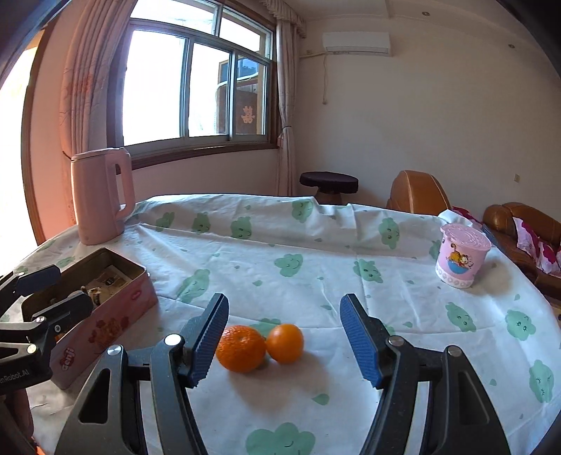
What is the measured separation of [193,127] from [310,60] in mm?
1737

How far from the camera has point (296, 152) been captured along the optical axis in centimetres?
245.4

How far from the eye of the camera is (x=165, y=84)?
101.7cm

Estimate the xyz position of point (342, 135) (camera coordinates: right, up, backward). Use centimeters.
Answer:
(67.4, 120.0, -216.2)

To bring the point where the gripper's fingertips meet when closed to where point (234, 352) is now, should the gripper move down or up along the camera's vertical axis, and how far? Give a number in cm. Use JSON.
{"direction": "down", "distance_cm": 5.5}

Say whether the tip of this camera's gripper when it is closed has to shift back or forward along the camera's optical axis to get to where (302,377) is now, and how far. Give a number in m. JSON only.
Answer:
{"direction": "forward", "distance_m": 0.036}

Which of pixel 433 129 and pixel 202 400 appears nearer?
pixel 202 400

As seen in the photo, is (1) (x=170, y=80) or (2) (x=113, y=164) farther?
(1) (x=170, y=80)

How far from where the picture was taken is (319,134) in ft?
7.443

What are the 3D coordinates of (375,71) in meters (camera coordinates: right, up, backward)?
(1.027, 1.879, -1.659)

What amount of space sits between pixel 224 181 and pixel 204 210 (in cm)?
140.4

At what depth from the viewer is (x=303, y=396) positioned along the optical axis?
14.7 centimetres

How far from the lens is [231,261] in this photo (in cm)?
33.7

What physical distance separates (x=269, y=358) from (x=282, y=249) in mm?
220

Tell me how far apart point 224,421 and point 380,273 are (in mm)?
292

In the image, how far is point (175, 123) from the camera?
48.38 inches

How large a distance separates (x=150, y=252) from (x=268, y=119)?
7.183 feet

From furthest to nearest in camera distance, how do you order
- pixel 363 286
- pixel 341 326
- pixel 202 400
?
1. pixel 363 286
2. pixel 341 326
3. pixel 202 400

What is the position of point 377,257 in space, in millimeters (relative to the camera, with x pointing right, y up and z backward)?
(168, -29, -355)

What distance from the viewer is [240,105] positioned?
1.751 metres

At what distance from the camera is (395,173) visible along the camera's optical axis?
6.770 feet

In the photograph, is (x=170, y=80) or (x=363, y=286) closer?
(x=363, y=286)

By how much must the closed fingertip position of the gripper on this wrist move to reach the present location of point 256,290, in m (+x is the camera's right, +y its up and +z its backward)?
(-0.035, -0.029, -0.147)

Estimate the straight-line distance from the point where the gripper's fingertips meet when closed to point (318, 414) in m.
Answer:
0.108

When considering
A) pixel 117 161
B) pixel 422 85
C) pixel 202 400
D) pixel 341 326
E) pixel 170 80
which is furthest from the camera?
pixel 422 85

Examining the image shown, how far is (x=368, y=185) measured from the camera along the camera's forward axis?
2.254 metres

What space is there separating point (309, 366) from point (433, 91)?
8.776 ft
